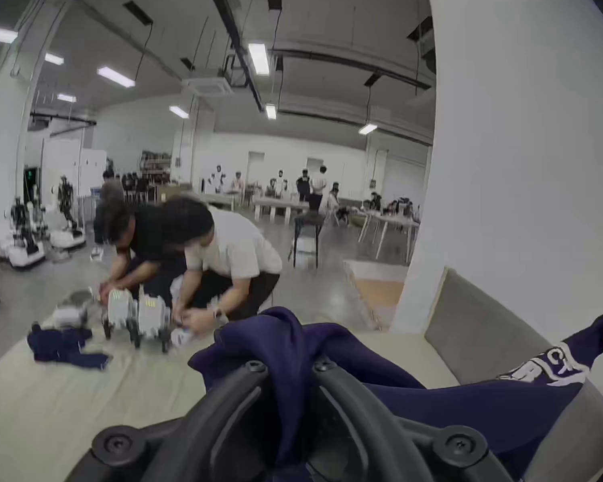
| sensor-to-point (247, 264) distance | 3.4 feet |
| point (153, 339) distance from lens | 2.5 feet |
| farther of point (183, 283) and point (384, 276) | point (384, 276) |
